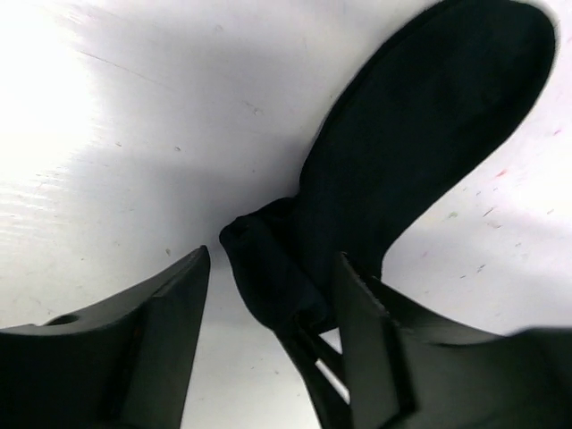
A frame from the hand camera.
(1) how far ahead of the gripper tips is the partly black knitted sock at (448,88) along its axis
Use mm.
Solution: 75 mm
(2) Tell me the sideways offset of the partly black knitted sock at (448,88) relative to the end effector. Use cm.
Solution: 8 cm right
